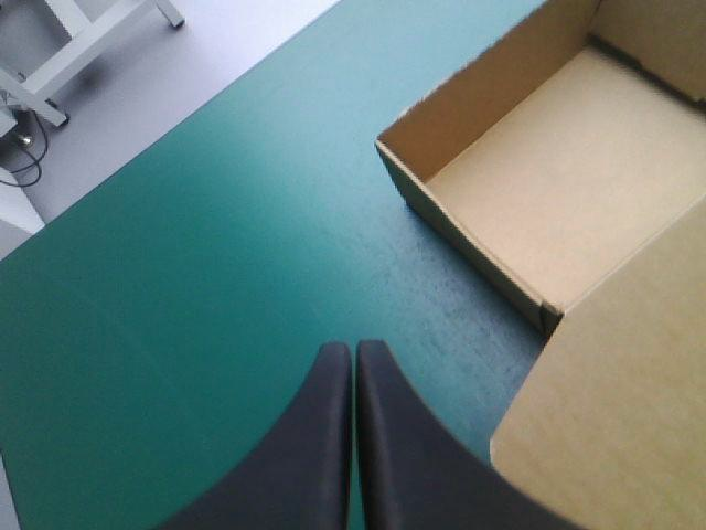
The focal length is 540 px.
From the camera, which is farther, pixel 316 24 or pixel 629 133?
pixel 316 24

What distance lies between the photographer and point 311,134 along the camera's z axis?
1.953 ft

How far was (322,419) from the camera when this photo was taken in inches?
3.33

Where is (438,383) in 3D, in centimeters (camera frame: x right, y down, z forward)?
(7.3, 12.0, 44.6)

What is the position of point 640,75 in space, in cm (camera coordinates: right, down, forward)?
(26.4, -14.6, 50.1)

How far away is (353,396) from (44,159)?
2.156 meters

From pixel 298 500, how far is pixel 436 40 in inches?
23.46

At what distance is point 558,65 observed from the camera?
521 millimetres

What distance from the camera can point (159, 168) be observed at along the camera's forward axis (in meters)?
0.646

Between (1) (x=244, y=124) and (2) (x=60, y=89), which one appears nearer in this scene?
(1) (x=244, y=124)

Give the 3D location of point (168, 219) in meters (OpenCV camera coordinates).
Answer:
(-0.201, -0.020, 0.607)

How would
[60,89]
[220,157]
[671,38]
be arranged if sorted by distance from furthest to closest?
1. [60,89]
2. [220,157]
3. [671,38]

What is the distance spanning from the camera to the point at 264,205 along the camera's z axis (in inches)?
22.61

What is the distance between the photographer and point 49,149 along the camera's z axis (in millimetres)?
1966

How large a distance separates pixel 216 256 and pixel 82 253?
0.176 metres

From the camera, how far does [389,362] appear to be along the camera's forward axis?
105 mm

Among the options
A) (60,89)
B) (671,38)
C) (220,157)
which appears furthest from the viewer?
(60,89)

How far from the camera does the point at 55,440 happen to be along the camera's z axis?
0.533 metres

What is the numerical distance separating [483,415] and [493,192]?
0.195 metres

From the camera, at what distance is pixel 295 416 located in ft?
0.281

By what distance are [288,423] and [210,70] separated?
6.405ft

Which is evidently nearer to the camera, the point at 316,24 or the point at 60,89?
the point at 316,24

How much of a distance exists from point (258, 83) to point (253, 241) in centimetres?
21.1
